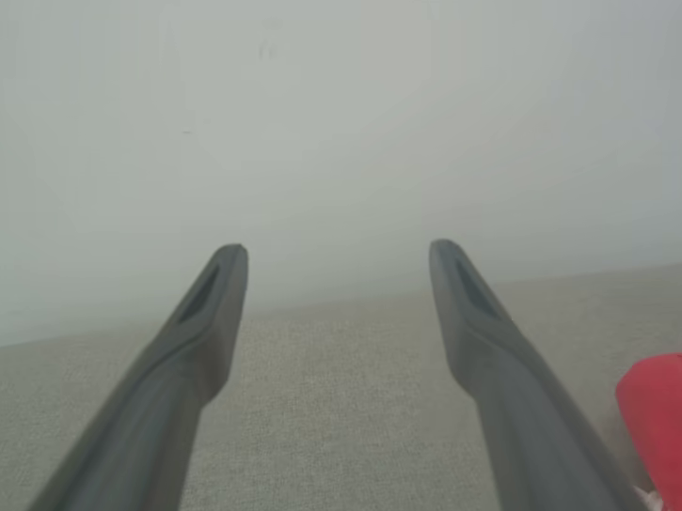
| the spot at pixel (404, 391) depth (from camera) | 35.7cm. |
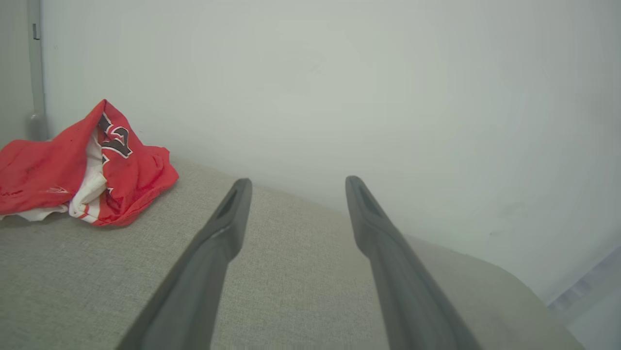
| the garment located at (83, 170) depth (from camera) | 28.2cm. |
